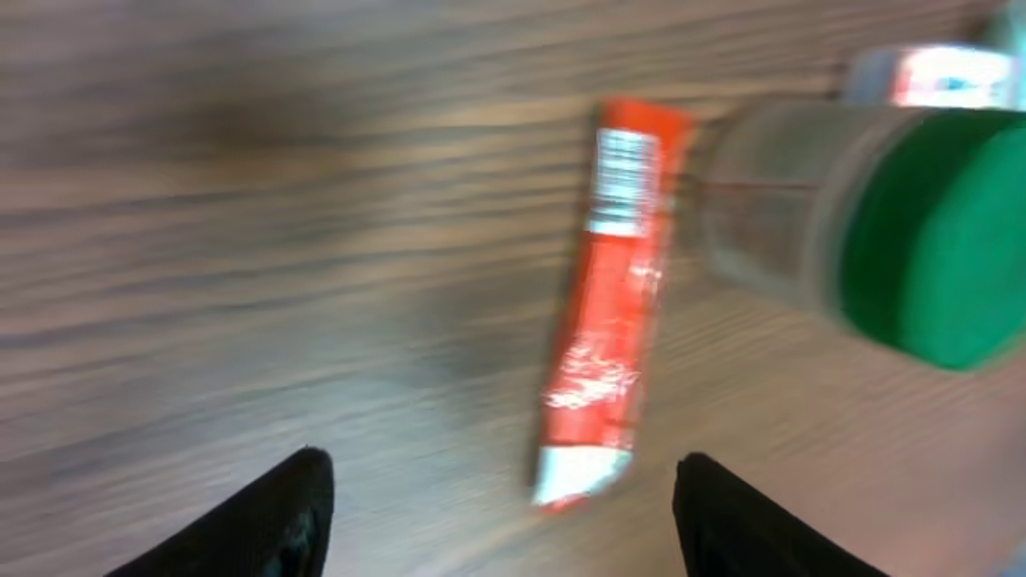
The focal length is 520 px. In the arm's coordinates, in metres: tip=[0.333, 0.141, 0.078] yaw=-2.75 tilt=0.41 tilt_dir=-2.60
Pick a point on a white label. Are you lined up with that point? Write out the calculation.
White label: at (626, 154)
Spot straight below the gripper: (406, 310)
Error right in the image ≈ 0.074 m
Error up in the image ≈ 0.045 m
Image right, in the arm's axes = (cos(yaw), sin(yaw)) = (cos(-2.75), sin(-2.75)) = (-0.924, -0.382)
Image up, in the arm's axes = (-sin(yaw), cos(yaw)) = (0.382, -0.924)
Move = error right * image right + error up * image up = 0.074 * (-0.924, -0.382) + 0.045 * (0.382, -0.924) = (-0.051, -0.070) m
Target = tip + move = (0.333, 0.141) + (-0.051, -0.070) = (0.282, 0.071) m
Distance to move = sqrt((-0.051)^2 + (-0.070)^2) = 0.087 m
Lined up (within 0.02 m)? 0.087 >= 0.02, so no
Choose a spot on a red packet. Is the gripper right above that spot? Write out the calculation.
Red packet: at (593, 393)
Spot straight below the gripper: (406, 310)
Error right in the image ≈ 0.063 m
Error up in the image ≈ -0.039 m
Image right, in the arm's axes = (cos(yaw), sin(yaw)) = (cos(-2.75), sin(-2.75)) = (-0.924, -0.382)
Image up, in the arm's axes = (-sin(yaw), cos(yaw)) = (0.382, -0.924)
Move = error right * image right + error up * image up = 0.063 * (-0.924, -0.382) + (-0.039) * (0.382, -0.924) = (-0.073, 0.012) m
Target = tip + move = (0.333, 0.141) + (-0.073, 0.012) = (0.260, 0.153) m
Distance to move = sqrt((-0.073)^2 + 0.012^2) = 0.074 m
Lined up (within 0.02 m)? 0.074 >= 0.02, so no
